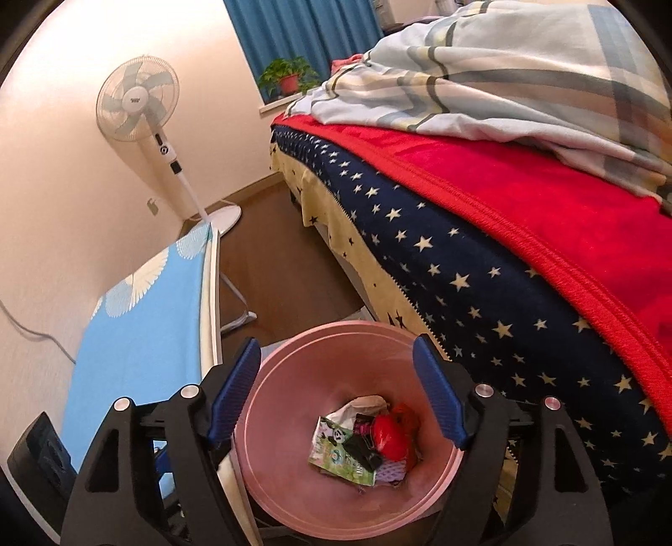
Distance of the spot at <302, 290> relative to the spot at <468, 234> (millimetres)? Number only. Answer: 709
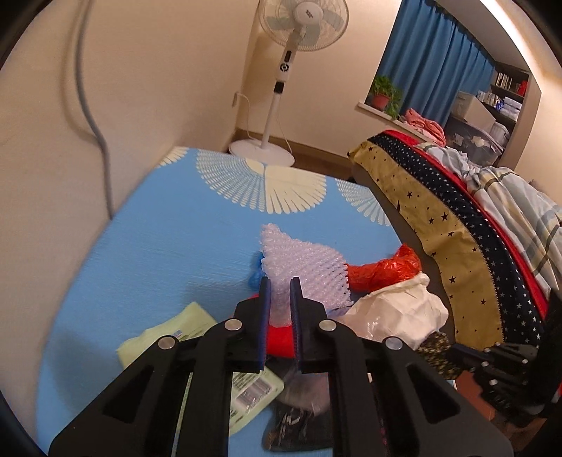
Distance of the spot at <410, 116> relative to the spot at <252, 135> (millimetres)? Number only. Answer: 1425
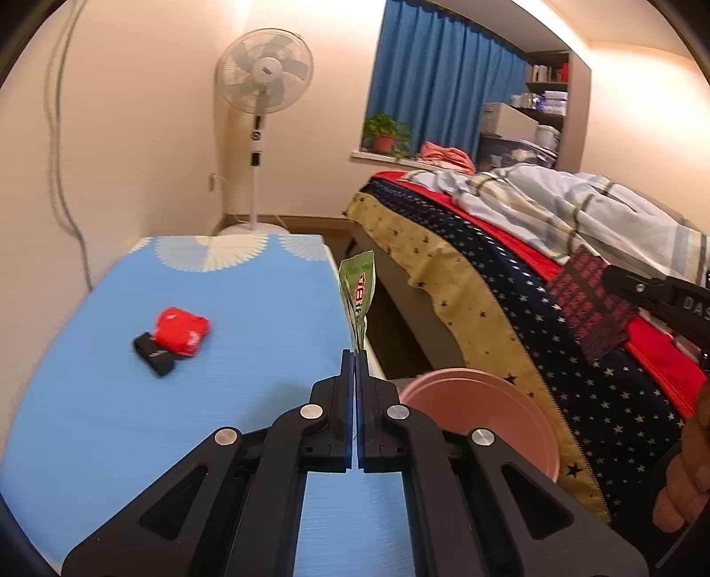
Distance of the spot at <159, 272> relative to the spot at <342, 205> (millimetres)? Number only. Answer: 1350
